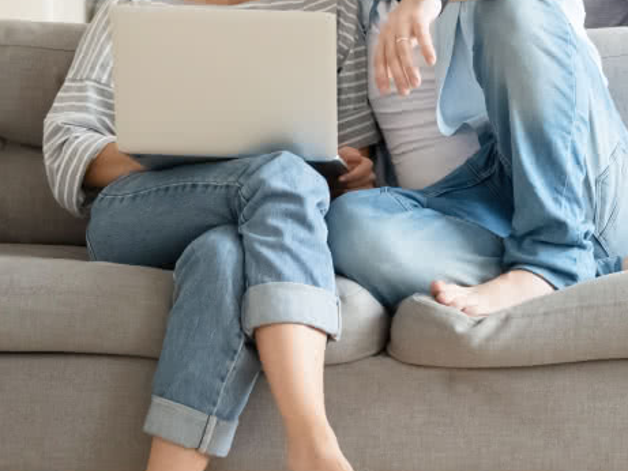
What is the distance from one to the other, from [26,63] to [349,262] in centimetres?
72

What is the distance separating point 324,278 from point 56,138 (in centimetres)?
53

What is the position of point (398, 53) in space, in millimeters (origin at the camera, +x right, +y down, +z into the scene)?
(105, -226, 2112)

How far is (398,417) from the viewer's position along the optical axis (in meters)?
2.11

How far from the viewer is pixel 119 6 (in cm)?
215

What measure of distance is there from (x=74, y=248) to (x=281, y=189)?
1.91ft

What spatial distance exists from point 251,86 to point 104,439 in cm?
47

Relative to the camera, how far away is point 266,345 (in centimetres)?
203

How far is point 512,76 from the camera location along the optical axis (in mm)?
2146

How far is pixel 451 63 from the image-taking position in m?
2.31

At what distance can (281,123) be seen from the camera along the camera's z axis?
2.13 m

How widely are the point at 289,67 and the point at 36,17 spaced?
9.71 feet

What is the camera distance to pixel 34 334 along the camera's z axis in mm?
2138

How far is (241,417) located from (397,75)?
462 mm

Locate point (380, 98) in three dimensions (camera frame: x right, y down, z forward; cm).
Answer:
(10, -20, 244)

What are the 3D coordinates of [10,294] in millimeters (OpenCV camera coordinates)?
(-370, 71, 2140)

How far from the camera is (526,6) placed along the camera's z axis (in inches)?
85.6

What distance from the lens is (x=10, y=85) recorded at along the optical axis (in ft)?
8.63
